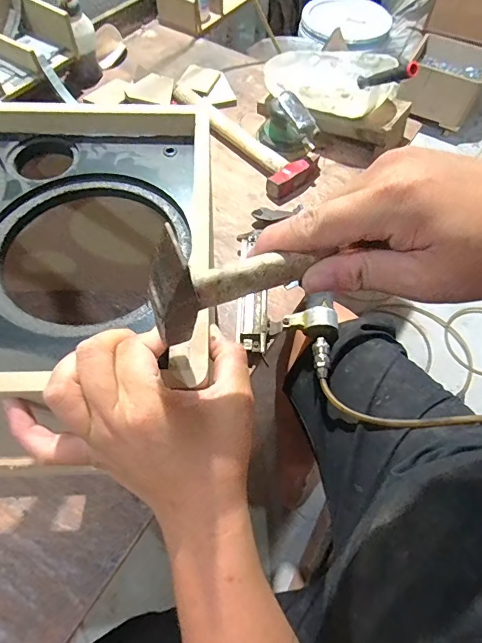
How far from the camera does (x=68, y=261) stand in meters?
0.563

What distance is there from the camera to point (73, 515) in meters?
0.474

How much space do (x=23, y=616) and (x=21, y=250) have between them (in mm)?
424

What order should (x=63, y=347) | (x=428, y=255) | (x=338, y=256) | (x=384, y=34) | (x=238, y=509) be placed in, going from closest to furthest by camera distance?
1. (x=428, y=255)
2. (x=338, y=256)
3. (x=238, y=509)
4. (x=63, y=347)
5. (x=384, y=34)

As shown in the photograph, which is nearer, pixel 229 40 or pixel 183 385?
pixel 183 385

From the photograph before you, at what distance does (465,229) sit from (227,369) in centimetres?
15.7

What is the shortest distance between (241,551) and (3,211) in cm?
32.3

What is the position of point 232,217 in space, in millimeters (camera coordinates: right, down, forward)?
(-14, -182, 710)

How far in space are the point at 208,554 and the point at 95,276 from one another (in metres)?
0.455

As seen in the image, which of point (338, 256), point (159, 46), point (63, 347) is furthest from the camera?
point (159, 46)

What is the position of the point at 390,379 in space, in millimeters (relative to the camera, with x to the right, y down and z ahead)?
(198, 77, 537)

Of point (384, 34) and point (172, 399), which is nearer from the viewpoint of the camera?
point (172, 399)

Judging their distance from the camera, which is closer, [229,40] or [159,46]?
[159,46]

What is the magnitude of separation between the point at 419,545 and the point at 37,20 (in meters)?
1.027

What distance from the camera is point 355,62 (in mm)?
788

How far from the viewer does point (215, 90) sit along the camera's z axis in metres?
0.845

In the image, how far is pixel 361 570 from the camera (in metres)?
0.345

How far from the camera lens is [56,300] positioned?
1.990ft

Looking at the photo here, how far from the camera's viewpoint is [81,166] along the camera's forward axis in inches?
14.62

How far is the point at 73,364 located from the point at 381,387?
412 millimetres

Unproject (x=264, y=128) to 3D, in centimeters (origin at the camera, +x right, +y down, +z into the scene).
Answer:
(4.6, -37.4, 78.3)

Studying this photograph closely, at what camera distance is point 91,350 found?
23.5cm

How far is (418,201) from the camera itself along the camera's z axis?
18.3 cm
